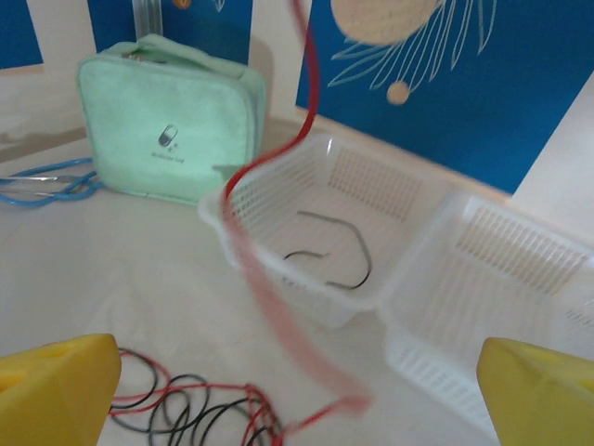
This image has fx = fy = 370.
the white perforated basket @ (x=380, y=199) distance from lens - 669 mm
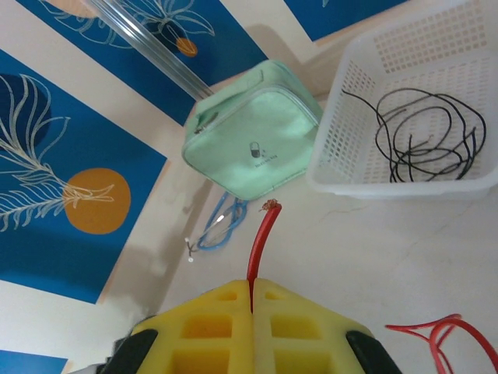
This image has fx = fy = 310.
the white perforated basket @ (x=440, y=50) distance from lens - 538 mm
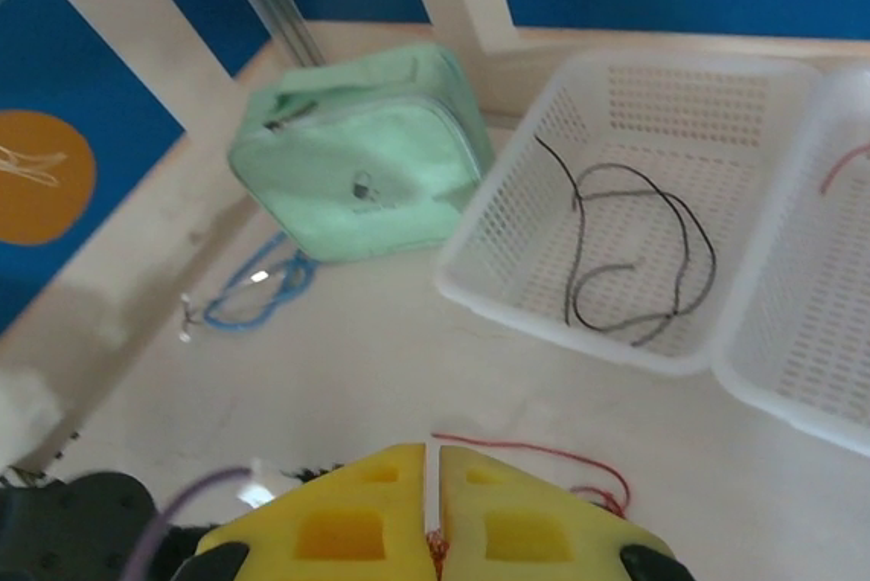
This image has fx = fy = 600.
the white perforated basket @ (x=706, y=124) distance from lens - 646 mm
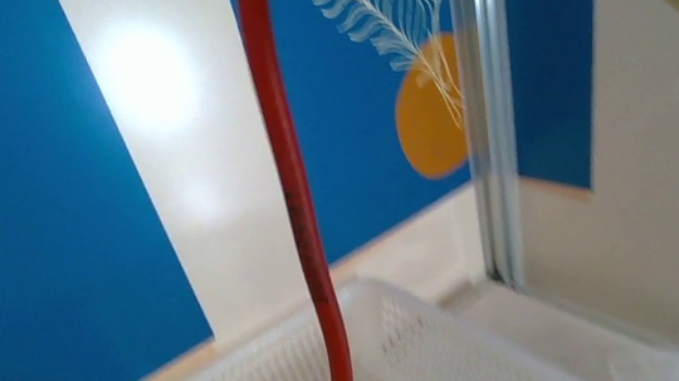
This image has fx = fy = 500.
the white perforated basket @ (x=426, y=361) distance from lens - 493 mm
